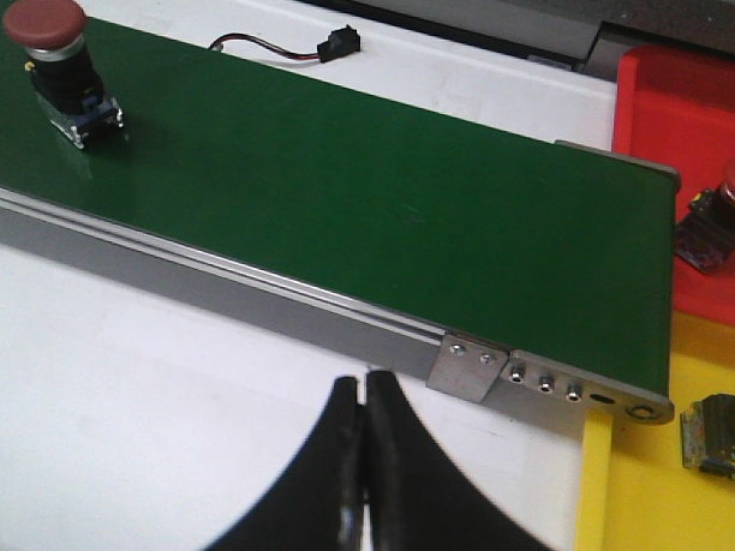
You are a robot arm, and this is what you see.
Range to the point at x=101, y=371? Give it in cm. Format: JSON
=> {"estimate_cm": 34.5}
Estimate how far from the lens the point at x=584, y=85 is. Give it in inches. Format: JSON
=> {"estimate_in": 20.0}
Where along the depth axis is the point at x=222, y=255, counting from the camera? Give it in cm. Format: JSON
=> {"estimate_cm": 31.0}
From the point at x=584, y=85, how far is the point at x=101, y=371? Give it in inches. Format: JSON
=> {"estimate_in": 17.1}
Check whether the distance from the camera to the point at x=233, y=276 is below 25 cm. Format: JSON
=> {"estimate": false}
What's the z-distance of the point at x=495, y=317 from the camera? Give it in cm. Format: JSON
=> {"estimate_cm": 30.2}
